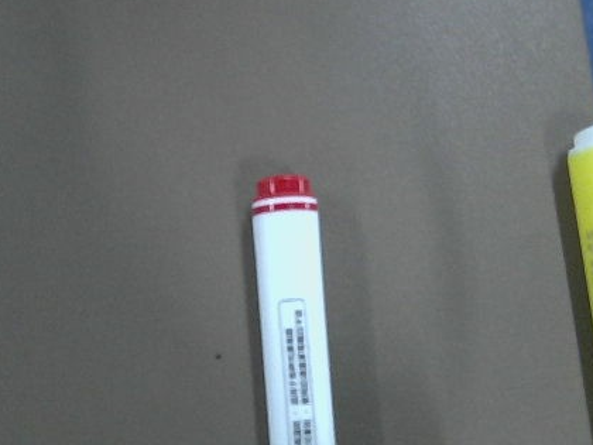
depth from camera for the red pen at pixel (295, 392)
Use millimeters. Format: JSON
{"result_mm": 146}
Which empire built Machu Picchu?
The Inca Empire
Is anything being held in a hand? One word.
No
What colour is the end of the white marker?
The end of the white marker is red.
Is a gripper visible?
No, there is no gripper visible in the photo.
